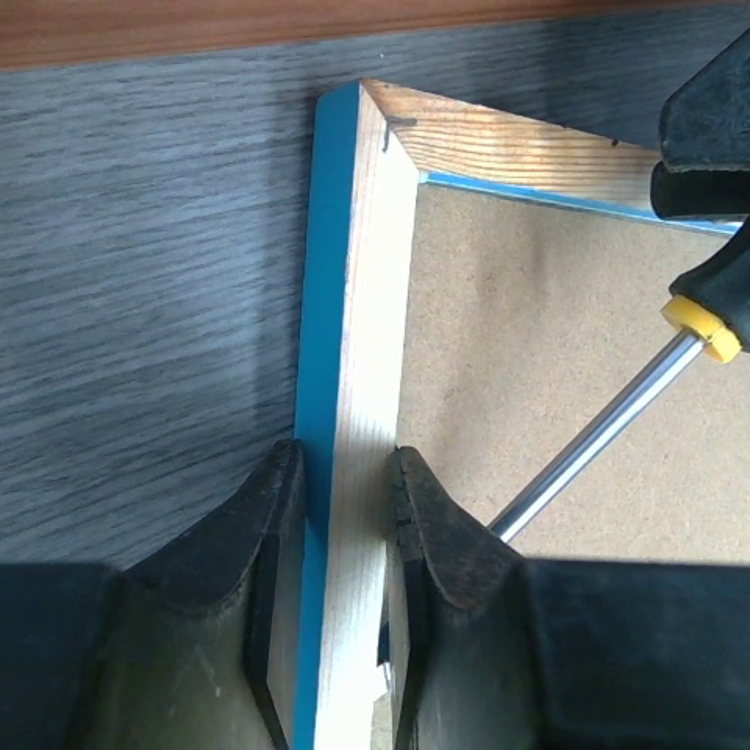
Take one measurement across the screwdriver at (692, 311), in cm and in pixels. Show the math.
Real size ≈ 1.8 cm
Edges: (670, 287), (733, 357)
Apparent size = √((733 - 670)² + (357 - 287)²) = 94 px
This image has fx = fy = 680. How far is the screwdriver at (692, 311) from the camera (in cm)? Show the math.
Depth = focal length · real size / apparent size = 680 · 1.8 / 94 = 13.0 cm
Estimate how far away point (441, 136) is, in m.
0.138
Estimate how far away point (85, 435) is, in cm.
13.1
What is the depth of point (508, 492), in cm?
17.3
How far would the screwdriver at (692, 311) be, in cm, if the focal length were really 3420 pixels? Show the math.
Depth = focal length · real size / apparent size = 3420 · 1.8 / 94 = 65.5 cm
